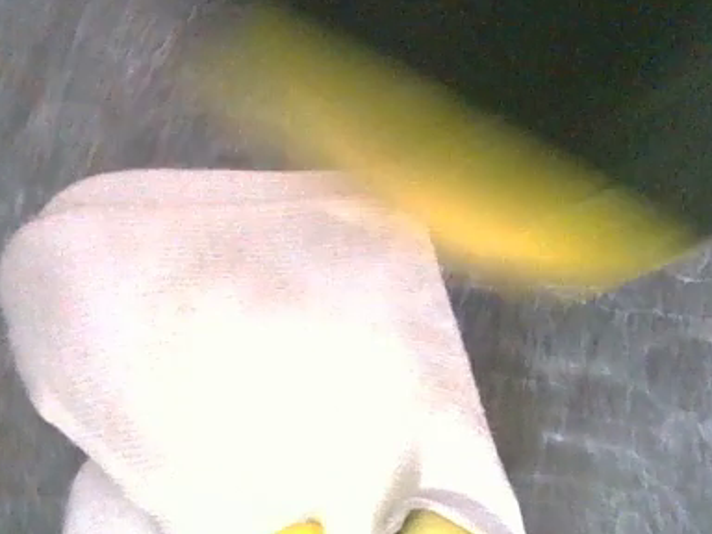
Measured in 3D, the distance from the point at (28, 492) to the point at (217, 405) is 6.1 cm.
The Euclidean distance from the point at (364, 503) to the point at (405, 108) measures 5.3 cm.
Straight-line distance, the point at (186, 399) to the point at (521, 180): 6.1 cm.
The point at (405, 108) sits 4.9 cm from the camera.
